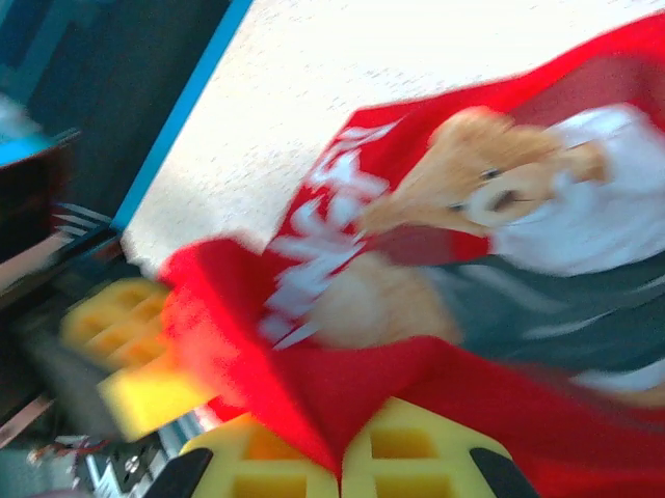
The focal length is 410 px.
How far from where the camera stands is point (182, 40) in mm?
653

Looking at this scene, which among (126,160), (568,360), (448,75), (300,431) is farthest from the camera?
(126,160)

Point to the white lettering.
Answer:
(322, 223)

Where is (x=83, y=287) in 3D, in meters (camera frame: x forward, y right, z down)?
(0.169, -0.105, 0.015)

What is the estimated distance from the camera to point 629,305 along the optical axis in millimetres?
202

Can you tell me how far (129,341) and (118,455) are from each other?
37.6 cm

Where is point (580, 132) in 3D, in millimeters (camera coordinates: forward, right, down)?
(229, 140, -69)

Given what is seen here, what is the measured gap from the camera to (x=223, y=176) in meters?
0.50

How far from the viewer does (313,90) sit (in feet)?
1.47

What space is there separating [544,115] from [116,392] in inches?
10.66

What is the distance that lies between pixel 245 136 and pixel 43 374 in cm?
38.8

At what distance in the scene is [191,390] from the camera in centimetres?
15.4

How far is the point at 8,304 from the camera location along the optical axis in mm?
152

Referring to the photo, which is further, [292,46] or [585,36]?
[292,46]

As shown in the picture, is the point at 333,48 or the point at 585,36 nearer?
the point at 585,36

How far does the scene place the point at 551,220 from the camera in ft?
0.73

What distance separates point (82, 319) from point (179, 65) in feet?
2.06

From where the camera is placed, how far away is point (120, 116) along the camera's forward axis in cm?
64.2
